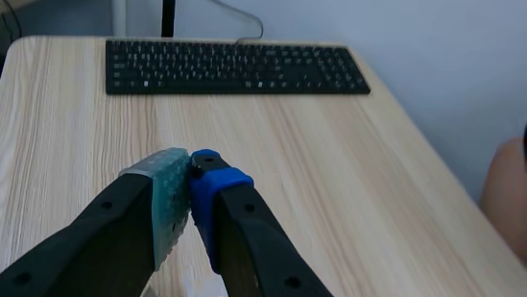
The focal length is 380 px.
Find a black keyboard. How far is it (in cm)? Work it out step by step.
Position in the image: (234, 68)
Edge pixels: (106, 67), (358, 67)
Size in pixels = 358 − 106 = 252 px
Physical size ≈ 40.7 cm
Depth = focal length × physical size / size in pixels = 380 × 40.7 / 252 = 61.4 cm
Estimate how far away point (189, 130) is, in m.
0.496
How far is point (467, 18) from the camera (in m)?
0.598
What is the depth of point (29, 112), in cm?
47.5
